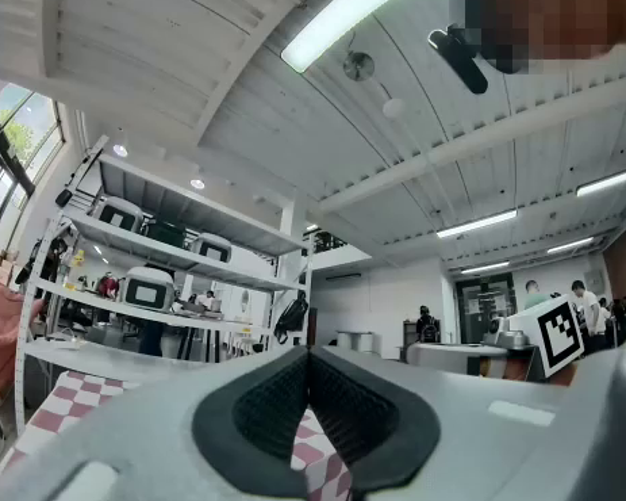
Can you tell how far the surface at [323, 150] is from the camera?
7.3 feet
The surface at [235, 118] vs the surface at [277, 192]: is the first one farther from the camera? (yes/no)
no
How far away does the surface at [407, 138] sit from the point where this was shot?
6.4 feet
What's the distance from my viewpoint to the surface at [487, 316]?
17.0 feet
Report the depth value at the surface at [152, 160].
15.6 feet
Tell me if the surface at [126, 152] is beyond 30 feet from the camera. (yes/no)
no
